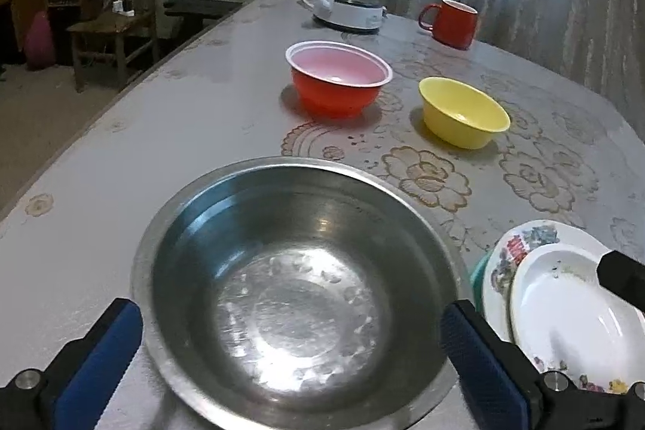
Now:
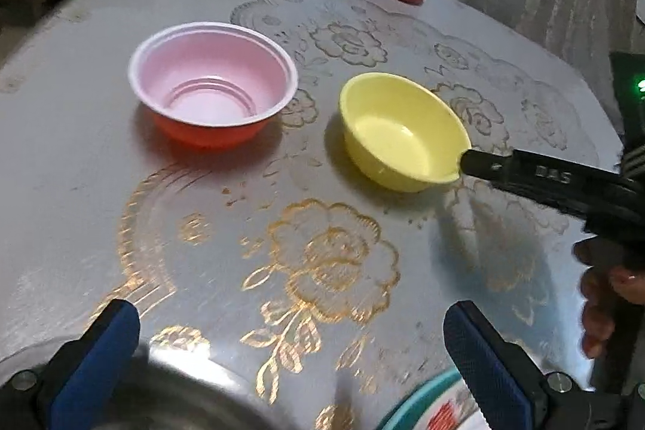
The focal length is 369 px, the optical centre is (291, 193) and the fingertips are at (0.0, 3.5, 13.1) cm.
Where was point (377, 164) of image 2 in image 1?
[450, 121]
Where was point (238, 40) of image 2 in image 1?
[348, 53]
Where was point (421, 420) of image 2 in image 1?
[502, 244]
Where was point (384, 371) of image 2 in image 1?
[470, 241]
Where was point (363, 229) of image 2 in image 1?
[443, 165]
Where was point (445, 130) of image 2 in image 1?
[492, 112]
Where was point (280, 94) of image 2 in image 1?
[382, 82]
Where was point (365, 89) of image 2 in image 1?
[435, 85]
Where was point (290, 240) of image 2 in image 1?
[396, 165]
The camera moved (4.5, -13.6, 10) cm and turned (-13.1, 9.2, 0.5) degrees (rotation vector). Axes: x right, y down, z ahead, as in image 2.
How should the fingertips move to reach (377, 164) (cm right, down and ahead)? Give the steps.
Same point in image 1: (450, 121)
Lens distortion: significant, but it mostly cancels in the depth
Without the rotation = (450, 121) rotated by (13.1, -9.2, -0.5) degrees = (391, 33)
Parallax in y = 33 - 164 = -131 px
Pixels from centre = 33 - 193 = -160 px
Depth = (focal length * move down - pixels from centre * move ahead) / parallax = (369 * (-13.6) - (-160) * 10) / (-131) = (-5018.4 - (-1600)) / (-131) = -3418.4 / (-131) = 26.1 cm
Right of the camera ≈ 6.3 cm
Down from the camera ≈ -2.0 cm
From the fingertips = (right, down, depth) - fingertips = (6.3, -2.0, 26.1) - (0.0, 3.5, 13.1) = (6.3, -5.5, 13.0) cm
Between the fingers? no
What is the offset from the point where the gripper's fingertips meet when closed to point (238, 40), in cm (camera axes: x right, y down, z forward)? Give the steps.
Same point in image 1: (348, 53)
Lens distortion: small
Without the rotation = (348, 53) rotated by (13.1, -9.2, -0.5) degrees = (290, -53)
Parallax in y = -53 - 40 = -93 px
Pixels from centre = -53 - 193 = -246 px
Depth = (focal length * move down - pixels from centre * move ahead) / parallax = (369 * (-13.6) - (-246) * 10) / (-93) = (-5018.4 - (-2460)) / (-93) = -2558.4 / (-93) = 27.5 cm
Right of the camera ≈ -4.2 cm
Down from the camera ≈ -12.2 cm
From the fingertips = (right, down, depth) - fingertips = (-4.2, -12.2, 27.5) - (0.0, 3.5, 13.1) = (-4.2, -15.7, 14.4) cm
Between the fingers? no
